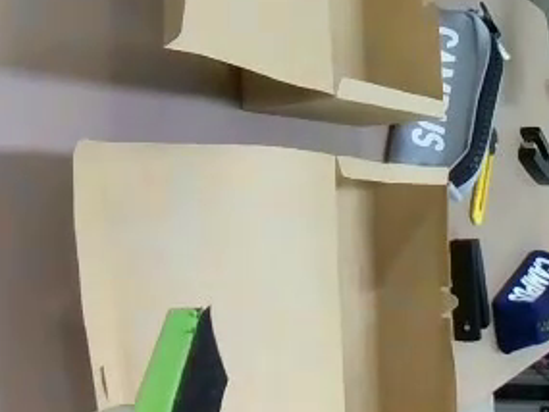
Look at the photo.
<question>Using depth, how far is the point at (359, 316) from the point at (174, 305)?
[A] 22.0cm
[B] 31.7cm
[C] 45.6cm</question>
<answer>B</answer>
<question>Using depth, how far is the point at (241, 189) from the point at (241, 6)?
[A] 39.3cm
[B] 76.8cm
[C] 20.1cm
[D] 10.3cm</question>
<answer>D</answer>
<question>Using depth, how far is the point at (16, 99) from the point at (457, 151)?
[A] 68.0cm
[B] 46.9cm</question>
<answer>B</answer>
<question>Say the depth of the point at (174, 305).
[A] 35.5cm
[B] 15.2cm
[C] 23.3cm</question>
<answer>A</answer>
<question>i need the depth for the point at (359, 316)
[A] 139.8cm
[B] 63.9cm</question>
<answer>B</answer>
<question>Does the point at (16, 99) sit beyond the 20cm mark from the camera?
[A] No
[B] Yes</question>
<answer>B</answer>
